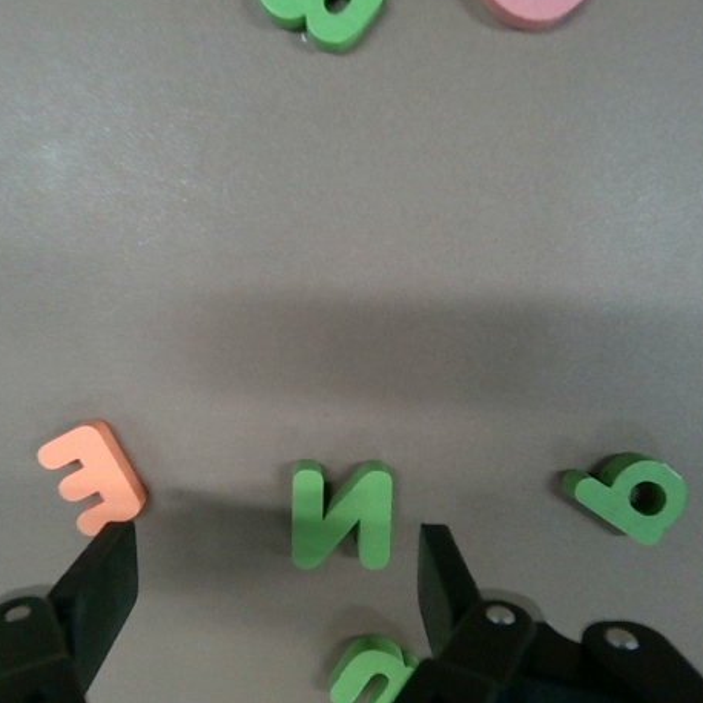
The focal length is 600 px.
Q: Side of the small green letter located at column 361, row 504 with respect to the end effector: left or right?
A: Right.
